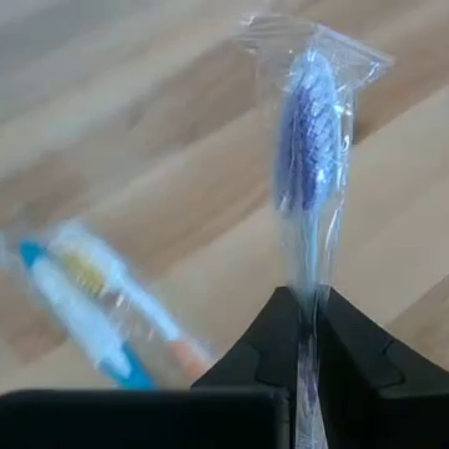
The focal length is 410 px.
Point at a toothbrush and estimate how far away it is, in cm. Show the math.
Pixel: (87, 324)
Edge pixels: (68, 331), (96, 308)
Apparent size = √((96 - 68)² + (331 - 308)²) = 36 px
Actual size ≈ 1.5 cm
Distance from the camera = focal length · actual size / apparent size = 410 · 1.5 / 36 = 17.1 cm
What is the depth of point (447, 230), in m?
0.223
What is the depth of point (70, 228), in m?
0.173
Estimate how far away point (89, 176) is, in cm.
17.7
